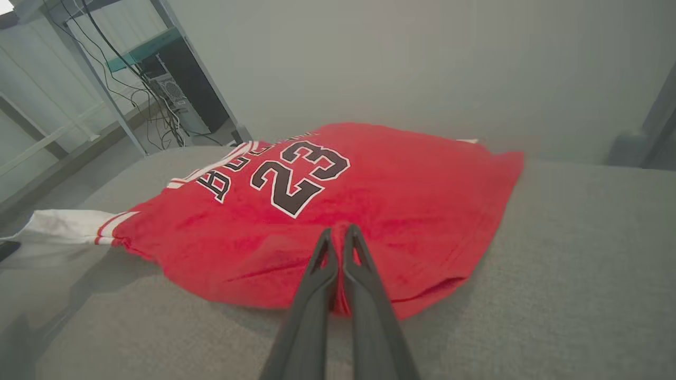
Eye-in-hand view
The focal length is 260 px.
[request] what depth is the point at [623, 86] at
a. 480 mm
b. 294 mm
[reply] b. 294 mm
